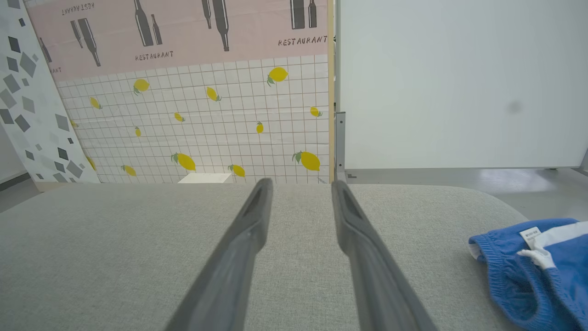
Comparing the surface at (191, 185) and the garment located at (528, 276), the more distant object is the surface at (191, 185).
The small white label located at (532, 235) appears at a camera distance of 24.4 cm.
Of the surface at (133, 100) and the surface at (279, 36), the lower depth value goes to the surface at (279, 36).
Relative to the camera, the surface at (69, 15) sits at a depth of 87.1 cm.
